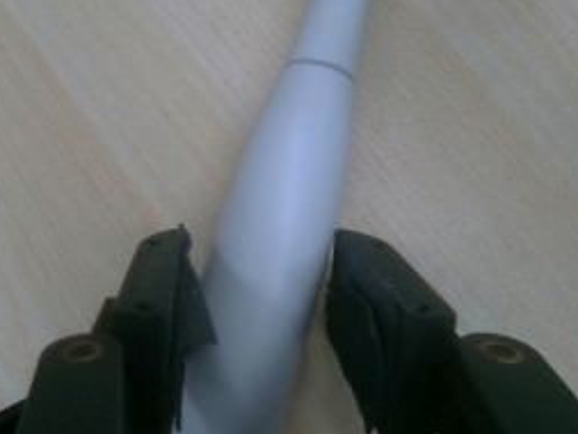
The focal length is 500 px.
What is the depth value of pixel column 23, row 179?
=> 119mm.
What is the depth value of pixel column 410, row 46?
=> 131mm.
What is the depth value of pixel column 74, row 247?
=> 118mm.
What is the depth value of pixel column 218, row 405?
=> 83mm.
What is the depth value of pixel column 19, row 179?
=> 119mm.
